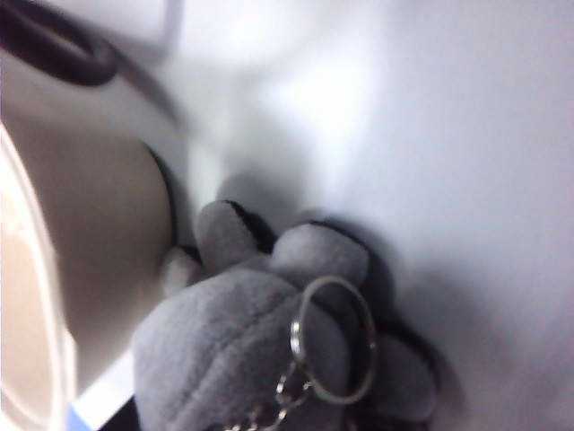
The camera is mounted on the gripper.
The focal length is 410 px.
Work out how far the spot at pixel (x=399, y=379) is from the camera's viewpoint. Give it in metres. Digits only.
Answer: 0.090
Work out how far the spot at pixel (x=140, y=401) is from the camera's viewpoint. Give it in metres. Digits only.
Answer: 0.078
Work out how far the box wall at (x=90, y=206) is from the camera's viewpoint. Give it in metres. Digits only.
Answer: 0.096
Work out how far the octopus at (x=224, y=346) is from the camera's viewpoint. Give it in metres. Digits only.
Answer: 0.074
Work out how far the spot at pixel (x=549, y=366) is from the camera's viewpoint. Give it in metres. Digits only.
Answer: 0.085
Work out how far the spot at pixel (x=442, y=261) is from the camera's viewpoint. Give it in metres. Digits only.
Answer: 0.092
